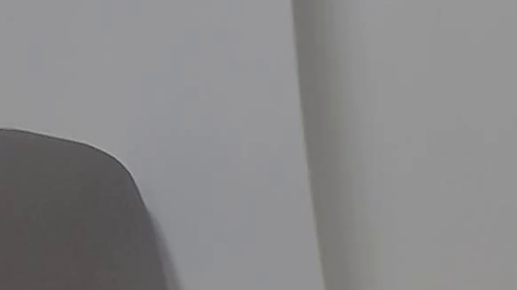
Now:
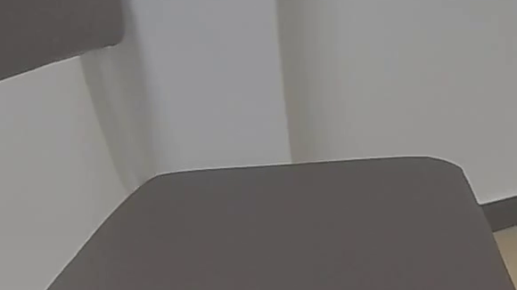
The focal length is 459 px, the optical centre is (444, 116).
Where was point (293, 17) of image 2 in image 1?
[338, 250]
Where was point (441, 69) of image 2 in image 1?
[492, 285]
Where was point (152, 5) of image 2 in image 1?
[196, 278]
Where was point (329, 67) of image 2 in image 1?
out of view
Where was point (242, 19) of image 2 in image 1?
[288, 288]
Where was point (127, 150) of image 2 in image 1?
out of view
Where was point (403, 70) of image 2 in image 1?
out of view
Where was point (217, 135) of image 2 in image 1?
out of view
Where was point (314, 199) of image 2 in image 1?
out of view
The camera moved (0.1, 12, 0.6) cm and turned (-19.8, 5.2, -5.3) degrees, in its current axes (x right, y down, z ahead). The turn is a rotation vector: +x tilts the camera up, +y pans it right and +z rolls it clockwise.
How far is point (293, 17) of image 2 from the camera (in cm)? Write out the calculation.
In image 1: (338, 250)
Lens distortion: too large to triangulate
Estimated depth ≈ 80.4 cm
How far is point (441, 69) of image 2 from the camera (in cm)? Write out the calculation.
In image 1: (492, 285)
Lens distortion: too large to triangulate
Estimated depth ≈ 95.7 cm
